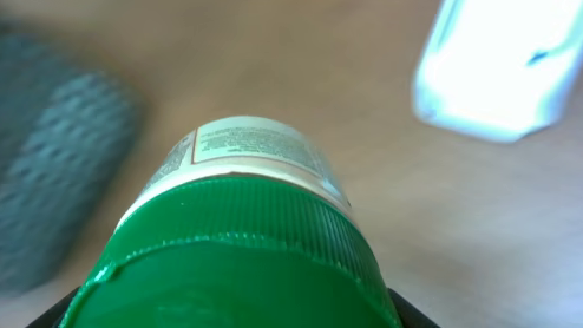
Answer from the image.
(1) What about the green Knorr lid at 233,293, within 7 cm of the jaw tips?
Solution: yes
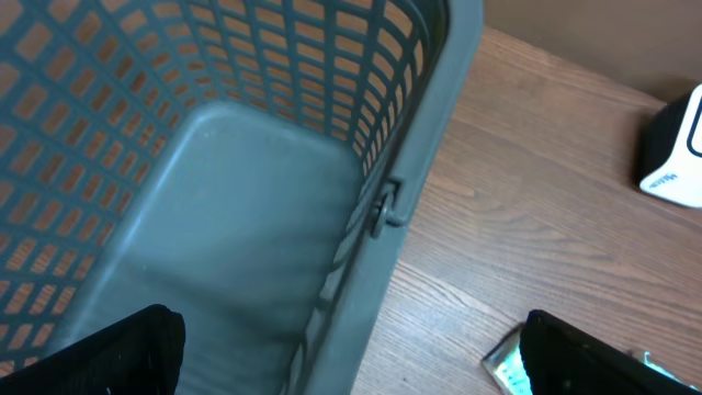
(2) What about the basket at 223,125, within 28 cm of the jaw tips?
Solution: no
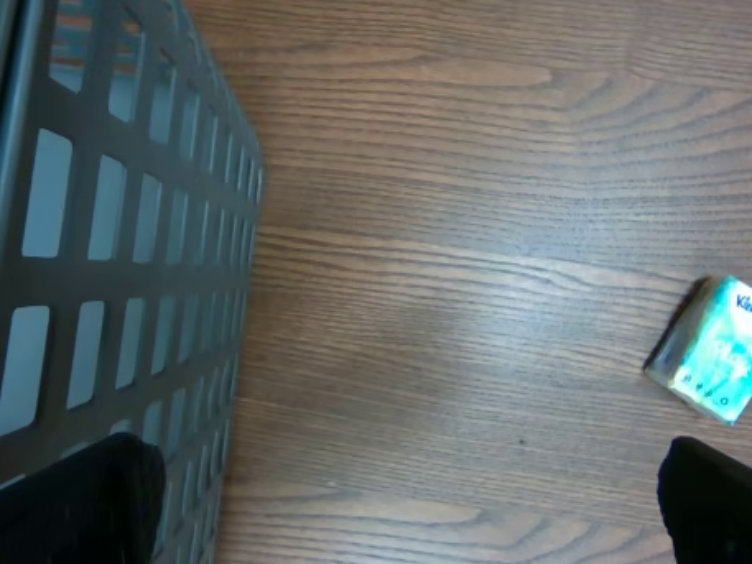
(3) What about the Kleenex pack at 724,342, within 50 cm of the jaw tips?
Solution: yes
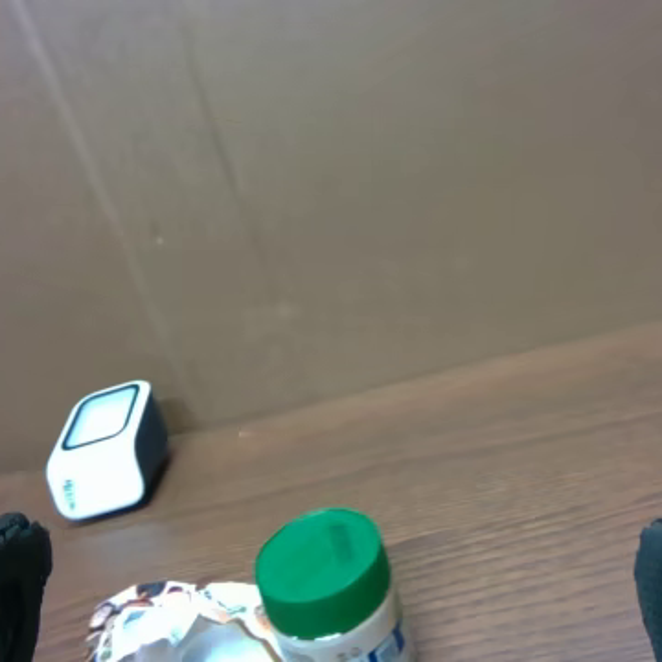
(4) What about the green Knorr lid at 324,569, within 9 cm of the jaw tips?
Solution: no
